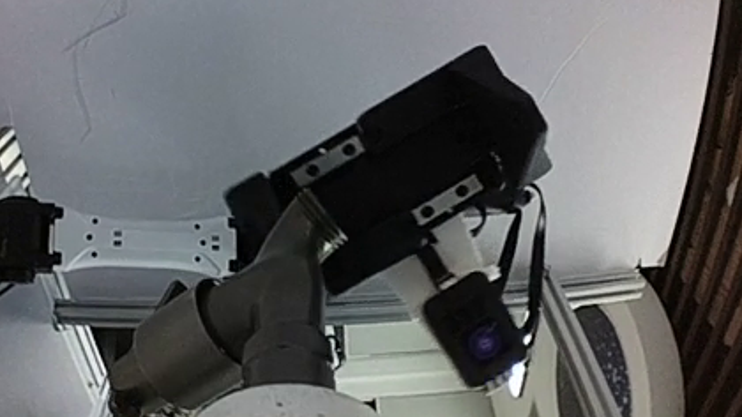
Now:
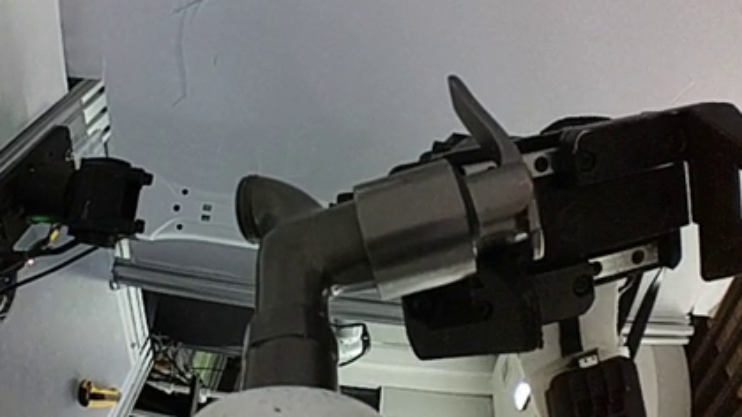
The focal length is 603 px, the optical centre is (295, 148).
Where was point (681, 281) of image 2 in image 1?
[621, 237]
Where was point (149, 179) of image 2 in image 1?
[60, 212]
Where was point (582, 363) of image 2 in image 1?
moved
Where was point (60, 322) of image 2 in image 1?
[6, 367]
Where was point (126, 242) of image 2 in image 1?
[56, 279]
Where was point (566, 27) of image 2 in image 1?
[446, 1]
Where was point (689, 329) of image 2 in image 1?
[641, 281]
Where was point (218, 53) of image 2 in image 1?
[113, 83]
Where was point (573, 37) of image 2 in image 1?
[456, 10]
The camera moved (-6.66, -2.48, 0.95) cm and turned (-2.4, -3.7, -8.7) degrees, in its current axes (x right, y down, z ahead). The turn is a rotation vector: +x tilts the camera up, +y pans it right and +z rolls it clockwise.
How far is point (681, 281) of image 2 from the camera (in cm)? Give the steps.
Same point in image 1: (621, 237)
Lens distortion: too large to triangulate
Depth ≈ 74.6 cm
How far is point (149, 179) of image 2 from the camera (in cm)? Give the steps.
Same point in image 1: (60, 212)
Lens distortion: too large to triangulate
Depth ≈ 58.6 cm
